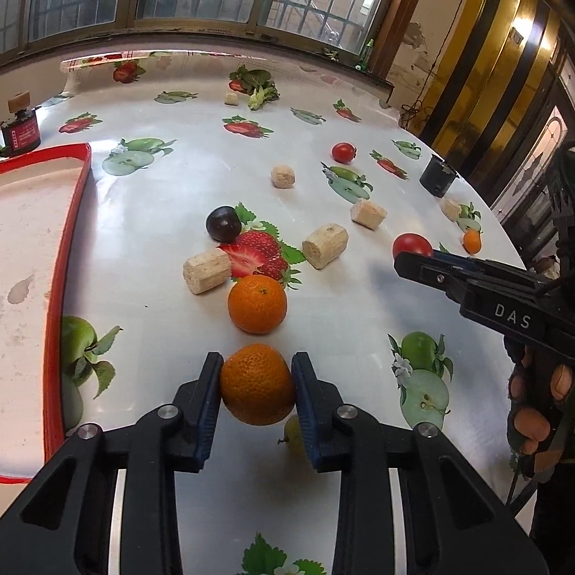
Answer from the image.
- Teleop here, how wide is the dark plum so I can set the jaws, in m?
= 0.025
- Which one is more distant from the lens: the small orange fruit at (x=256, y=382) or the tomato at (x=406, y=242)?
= tomato
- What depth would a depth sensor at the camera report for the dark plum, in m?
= 0.198
